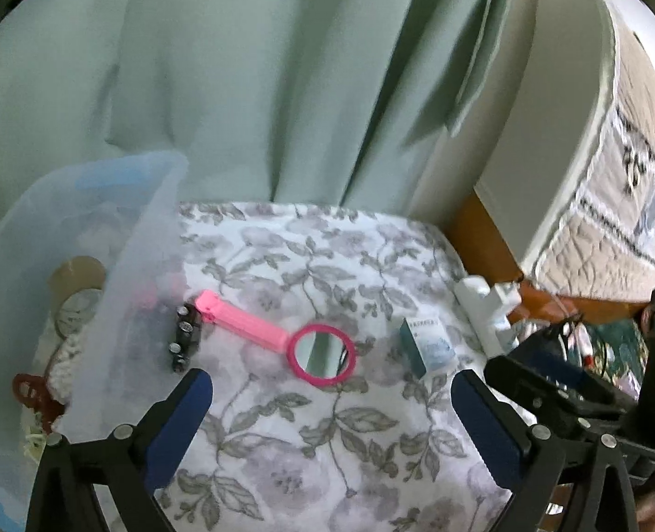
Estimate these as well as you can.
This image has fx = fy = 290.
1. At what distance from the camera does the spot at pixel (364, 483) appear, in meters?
About 0.197 m.
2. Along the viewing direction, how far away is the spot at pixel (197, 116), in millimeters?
The camera is 301 mm from the spot at pixel (197, 116).
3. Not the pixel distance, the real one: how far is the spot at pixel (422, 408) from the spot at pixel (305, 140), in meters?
The distance is about 0.358 m.
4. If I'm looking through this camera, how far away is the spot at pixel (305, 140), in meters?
It's 0.356 m away.
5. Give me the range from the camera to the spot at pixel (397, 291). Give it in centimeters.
37.4 cm.
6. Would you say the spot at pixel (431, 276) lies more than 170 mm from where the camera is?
yes
